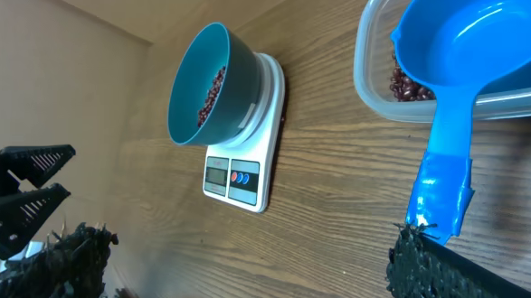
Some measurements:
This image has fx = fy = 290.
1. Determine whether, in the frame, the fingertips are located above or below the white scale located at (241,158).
Below
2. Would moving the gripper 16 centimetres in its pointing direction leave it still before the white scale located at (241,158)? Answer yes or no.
Yes
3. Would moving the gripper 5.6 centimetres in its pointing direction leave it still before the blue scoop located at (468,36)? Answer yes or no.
Yes
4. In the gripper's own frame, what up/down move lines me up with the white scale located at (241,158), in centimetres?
Down: 12.4 centimetres
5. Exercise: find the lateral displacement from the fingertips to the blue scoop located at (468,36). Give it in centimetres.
Right: 14.5 centimetres
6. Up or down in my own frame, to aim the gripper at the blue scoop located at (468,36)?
Up
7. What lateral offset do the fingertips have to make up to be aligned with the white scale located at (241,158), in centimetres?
Left: 1.9 centimetres
